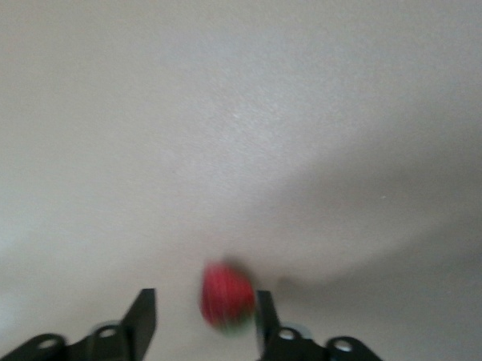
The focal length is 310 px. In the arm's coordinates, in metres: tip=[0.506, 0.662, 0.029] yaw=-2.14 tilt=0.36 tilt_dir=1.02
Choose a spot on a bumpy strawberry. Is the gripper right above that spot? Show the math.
Bumpy strawberry: pixel (228, 294)
Where the gripper would land: (221, 290)
Error right in the image ≈ 0.004 m
Error up in the image ≈ -0.002 m
Image right, in the arm's axes = (cos(yaw), sin(yaw)) = (cos(-2.14), sin(-2.14)) = (-0.539, -0.842)
Image up, in the arm's axes = (-sin(yaw), cos(yaw)) = (0.842, -0.539)
Move = error right * image right + error up * image up = 0.004 * (-0.539, -0.842) + (-0.002) * (0.842, -0.539) = (-0.004, -0.002) m
Goal = tip + move = (0.506, 0.662) + (-0.004, -0.002) = (0.502, 0.660) m
Distance to move = sqrt((-0.004)^2 + (-0.002)^2) = 0.004 m
Lined up (within 0.02 m)? 0.004 < 0.02, so yes
